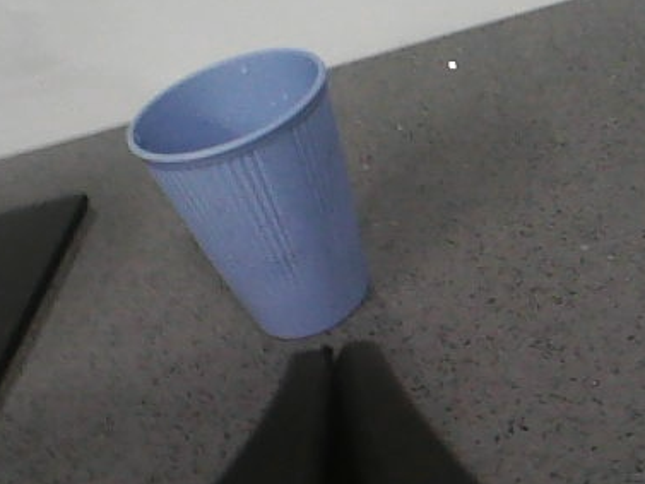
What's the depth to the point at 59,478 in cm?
34.5cm
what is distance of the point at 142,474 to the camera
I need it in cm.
33.2cm
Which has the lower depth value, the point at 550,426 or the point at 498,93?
the point at 550,426
